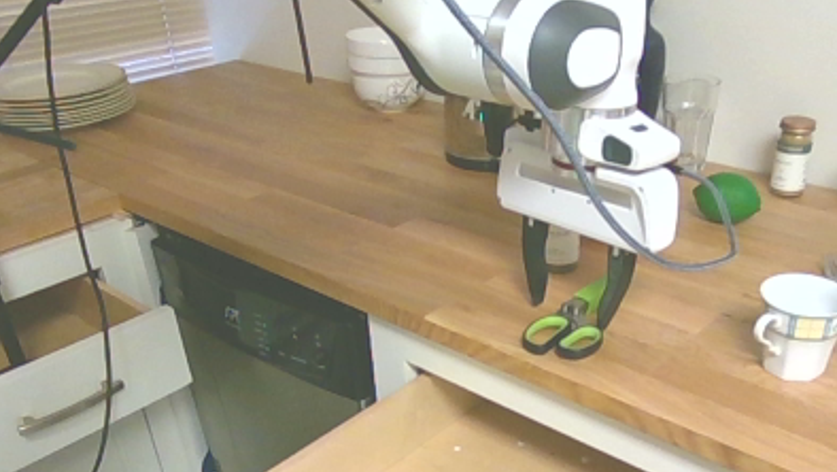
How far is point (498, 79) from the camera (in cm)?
66.2
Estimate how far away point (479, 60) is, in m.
0.664
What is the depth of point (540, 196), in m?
0.825
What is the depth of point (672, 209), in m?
0.748
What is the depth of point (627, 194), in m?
0.753
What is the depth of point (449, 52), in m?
0.680
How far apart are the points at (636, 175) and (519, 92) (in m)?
0.135
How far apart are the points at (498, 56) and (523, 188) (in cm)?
20.1
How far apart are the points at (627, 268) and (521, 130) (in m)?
0.178
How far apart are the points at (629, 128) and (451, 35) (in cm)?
17.8
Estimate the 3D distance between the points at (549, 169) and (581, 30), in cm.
18.9
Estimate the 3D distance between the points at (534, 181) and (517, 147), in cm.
3.8
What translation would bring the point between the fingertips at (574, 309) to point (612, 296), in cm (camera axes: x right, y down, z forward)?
3.2, -0.9, -5.5
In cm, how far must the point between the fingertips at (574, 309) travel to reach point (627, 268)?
8.5
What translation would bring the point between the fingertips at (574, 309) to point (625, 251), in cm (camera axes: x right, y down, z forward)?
3.9, -4.9, -8.5
